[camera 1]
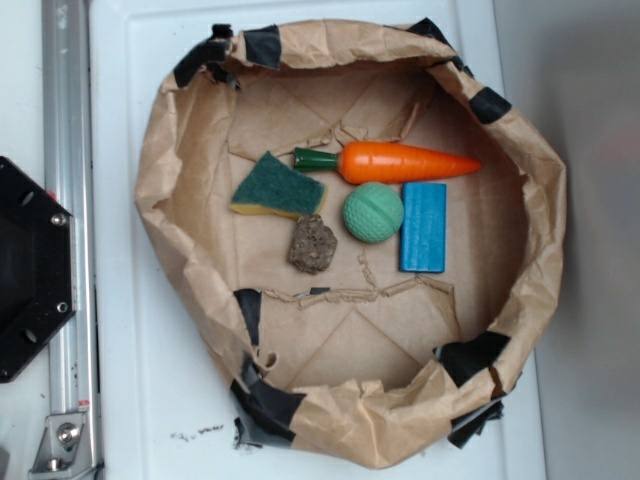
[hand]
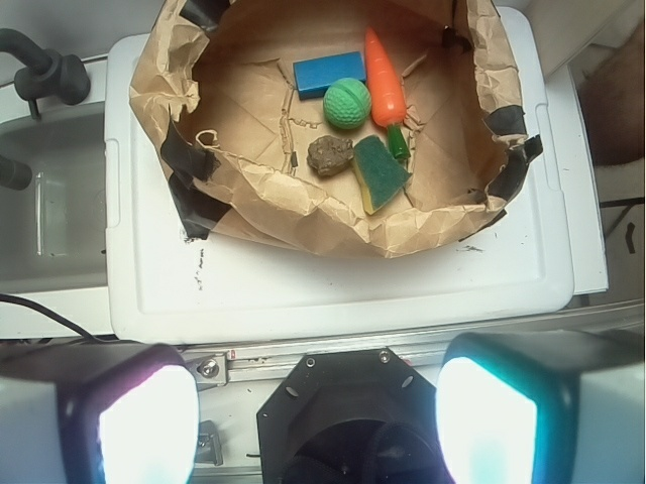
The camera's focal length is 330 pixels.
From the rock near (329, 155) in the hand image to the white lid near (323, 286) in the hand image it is 108 millimetres.
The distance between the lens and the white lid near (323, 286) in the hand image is 274 millimetres.
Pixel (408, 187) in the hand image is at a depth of 288 millimetres.
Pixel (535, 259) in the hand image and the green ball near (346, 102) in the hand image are 206 millimetres apart.
